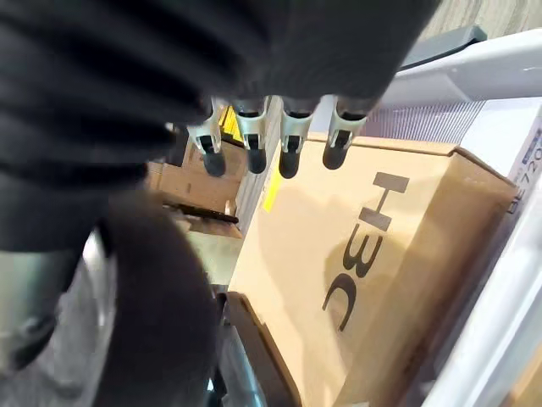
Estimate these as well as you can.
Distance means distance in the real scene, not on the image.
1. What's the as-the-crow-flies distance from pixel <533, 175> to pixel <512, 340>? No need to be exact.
15cm
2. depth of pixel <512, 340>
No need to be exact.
22cm
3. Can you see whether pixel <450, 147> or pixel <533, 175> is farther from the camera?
Pixel <533, 175>
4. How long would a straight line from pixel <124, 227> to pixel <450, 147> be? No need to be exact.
23cm
